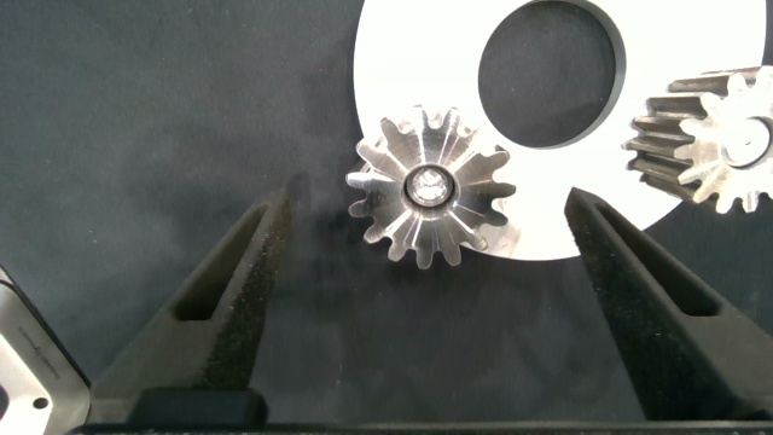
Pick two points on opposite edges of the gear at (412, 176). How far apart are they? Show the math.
Real span ≈ 4.1 cm
Endpoints: (370, 141), (480, 233)
Span in the image = √((480 − 370)² + (233 − 141)²) = 143 px
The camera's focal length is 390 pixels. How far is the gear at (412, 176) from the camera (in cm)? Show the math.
Distance = focal length × real span ÷ span in the image = 390 × 4.1 ÷ 143 = 11.2 cm
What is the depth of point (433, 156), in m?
0.107
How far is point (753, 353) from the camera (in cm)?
6.9
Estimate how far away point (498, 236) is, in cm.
15.3
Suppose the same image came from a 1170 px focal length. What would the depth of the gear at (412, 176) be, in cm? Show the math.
Distance = focal length × real span ÷ span in the image = 1170 × 4.1 ÷ 143 = 33.5 cm
